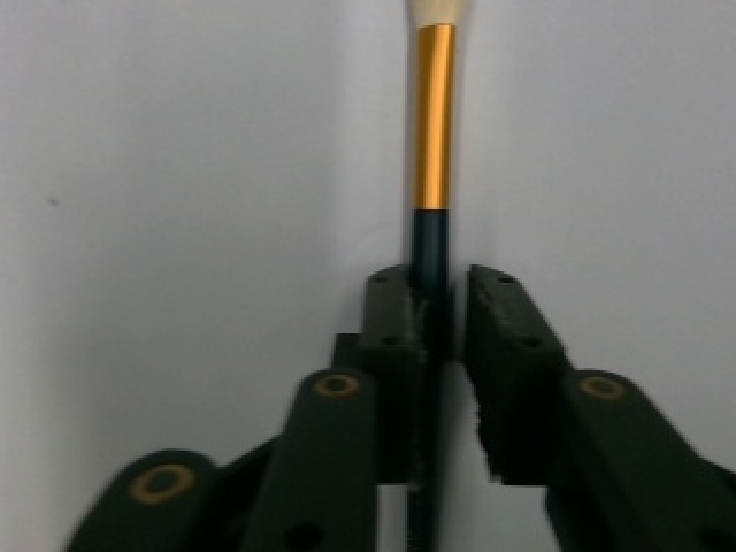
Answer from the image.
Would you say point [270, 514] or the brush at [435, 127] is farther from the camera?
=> The brush at [435, 127]
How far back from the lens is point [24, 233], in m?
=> 0.114 meters
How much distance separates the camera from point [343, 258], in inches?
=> 4.4 inches
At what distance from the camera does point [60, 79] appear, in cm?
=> 11.0 centimeters
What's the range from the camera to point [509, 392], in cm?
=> 6.9 centimeters
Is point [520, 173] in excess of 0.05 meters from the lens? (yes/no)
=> Yes
